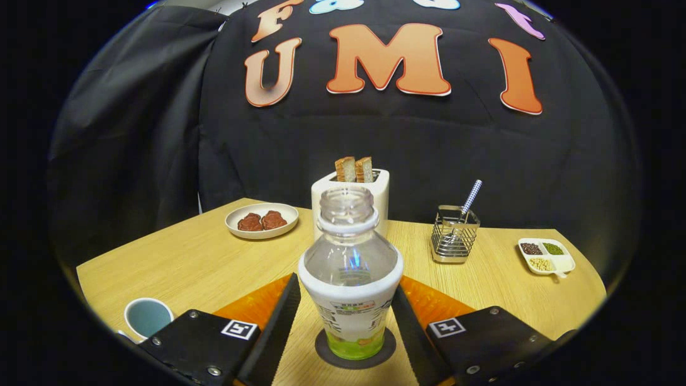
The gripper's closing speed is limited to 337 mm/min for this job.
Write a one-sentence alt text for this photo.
A robot gripper faces a clear plastic bottle on a wooden table, with a toaster, a plate of food and a wire basket behind it.

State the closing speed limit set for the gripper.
337 mm/min

Please report the distance between the lens and the bottle @ (x=350, y=273).
The depth is 9.4 cm.

From this vantage point, how far off is the wooden table @ (x=189, y=261)?
That's 32.0 cm.

what is distance of the point @ (x=437, y=301) to the camera
9.2 cm.

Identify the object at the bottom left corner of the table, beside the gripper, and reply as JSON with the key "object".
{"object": "cup"}

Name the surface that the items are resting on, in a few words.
A light wooden table

depth of the white toaster @ (x=377, y=188)
30.5 cm, roughly.

